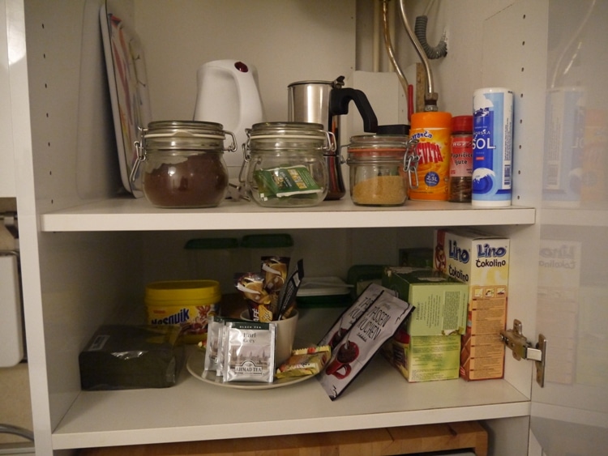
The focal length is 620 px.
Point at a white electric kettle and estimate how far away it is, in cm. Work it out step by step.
Location: (229, 102)
Endpoints: (222, 60), (237, 178)
Size in pixels = √((237 − 222)² + (178 − 60)²) = 119 px
Actual size ≈ 19.4 cm
Depth = focal length × actual size / size in pixels = 620 × 19.4 / 119 = 101.1 cm
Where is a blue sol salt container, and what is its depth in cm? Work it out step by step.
Location: (492, 147)
Endpoints: (491, 206), (493, 87)
Size in pixels = √((493 − 491)² + (206 − 87)²) = 119 px
Actual size ≈ 15.8 cm
Depth = focal length × actual size / size in pixels = 620 × 15.8 / 119 = 82.3 cm
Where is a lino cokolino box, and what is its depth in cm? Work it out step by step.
Location: (482, 296)
Endpoints: (469, 231), (489, 378)
Size in pixels = √((489 − 469)² + (378 − 231)²) = 148 px
Actual size ≈ 20.5 cm
Depth = focal length × actual size / size in pixels = 620 × 20.5 / 148 = 85.9 cm
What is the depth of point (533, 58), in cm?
78.3
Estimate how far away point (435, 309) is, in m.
0.843
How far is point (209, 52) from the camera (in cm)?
121.0
